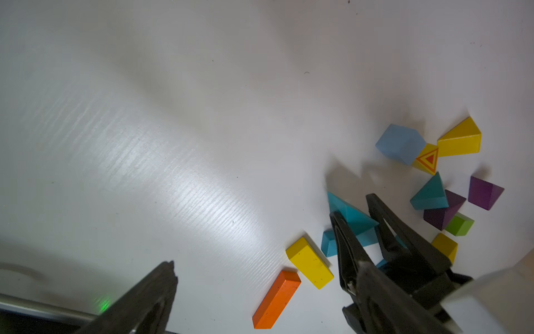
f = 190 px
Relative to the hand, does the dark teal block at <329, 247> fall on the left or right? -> Relative to my fingers, the dark teal block at <329, 247> is on my right.
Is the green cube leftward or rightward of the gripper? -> The side of the gripper that the green cube is on is the right.
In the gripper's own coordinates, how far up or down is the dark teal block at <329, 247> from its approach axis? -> The TCP, moving up or down in the gripper's frame to center on the dark teal block at <329, 247>, needs to go 11.1 cm down.
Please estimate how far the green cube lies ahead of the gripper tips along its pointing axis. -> The approach-axis offset between the TCP and the green cube is 17.1 cm.
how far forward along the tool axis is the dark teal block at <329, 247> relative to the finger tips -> The remaining forward travel before the fingers are even with the dark teal block at <329, 247> is 11.2 cm.
